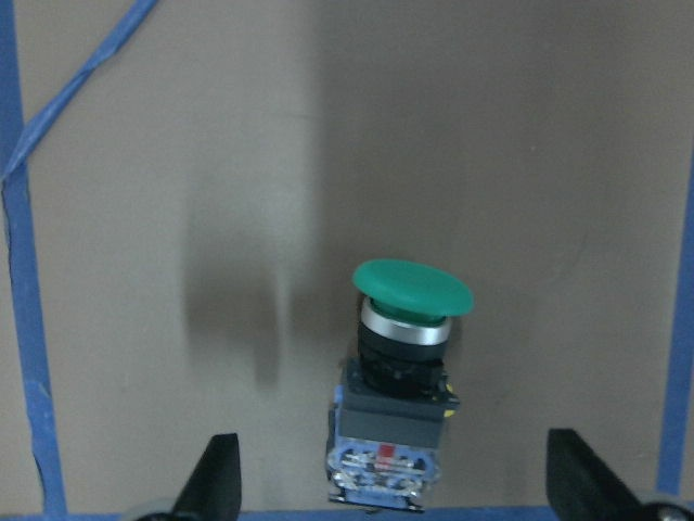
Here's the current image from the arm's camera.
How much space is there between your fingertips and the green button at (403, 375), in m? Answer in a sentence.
The gap from the gripper tips to the green button at (403, 375) is around 0.022 metres.
